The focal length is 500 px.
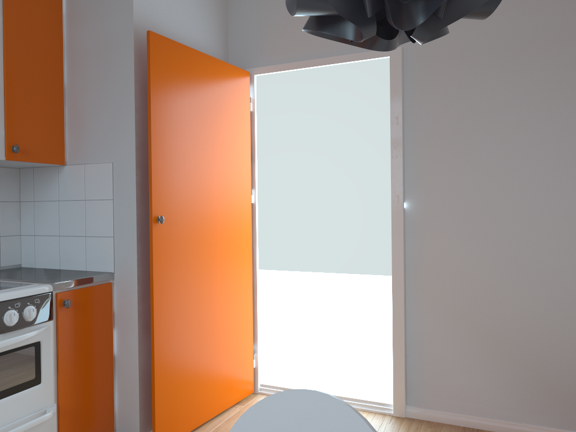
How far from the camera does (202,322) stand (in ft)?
8.85

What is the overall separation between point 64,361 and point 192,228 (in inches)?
34.1

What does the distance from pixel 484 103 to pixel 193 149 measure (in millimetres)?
1544

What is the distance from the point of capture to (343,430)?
0.79m

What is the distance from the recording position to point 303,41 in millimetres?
3029

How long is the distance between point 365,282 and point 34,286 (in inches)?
518

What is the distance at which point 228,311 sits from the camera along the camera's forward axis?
291 cm

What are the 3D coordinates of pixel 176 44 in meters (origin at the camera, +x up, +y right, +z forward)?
(0.84, -0.49, 2.53)

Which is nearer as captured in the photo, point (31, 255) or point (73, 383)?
point (73, 383)

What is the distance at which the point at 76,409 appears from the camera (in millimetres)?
2266

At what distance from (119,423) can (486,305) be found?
6.47 ft

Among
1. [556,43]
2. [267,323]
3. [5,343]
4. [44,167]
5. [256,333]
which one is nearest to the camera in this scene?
[5,343]

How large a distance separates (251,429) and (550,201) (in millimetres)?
2160

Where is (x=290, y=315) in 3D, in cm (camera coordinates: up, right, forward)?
(-218, 36, 1032)

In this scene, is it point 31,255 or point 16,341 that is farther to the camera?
point 31,255

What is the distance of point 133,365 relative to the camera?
96.5 inches

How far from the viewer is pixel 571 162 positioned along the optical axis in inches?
96.2

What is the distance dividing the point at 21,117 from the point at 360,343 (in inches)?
271

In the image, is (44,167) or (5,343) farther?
(44,167)

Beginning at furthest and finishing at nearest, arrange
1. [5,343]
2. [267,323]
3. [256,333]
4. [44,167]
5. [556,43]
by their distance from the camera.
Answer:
[267,323] > [256,333] > [44,167] > [556,43] > [5,343]

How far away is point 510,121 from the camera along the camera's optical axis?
2.55 meters

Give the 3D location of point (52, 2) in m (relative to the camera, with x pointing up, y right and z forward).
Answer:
(1.06, -1.13, 2.54)

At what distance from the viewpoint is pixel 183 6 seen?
2797mm
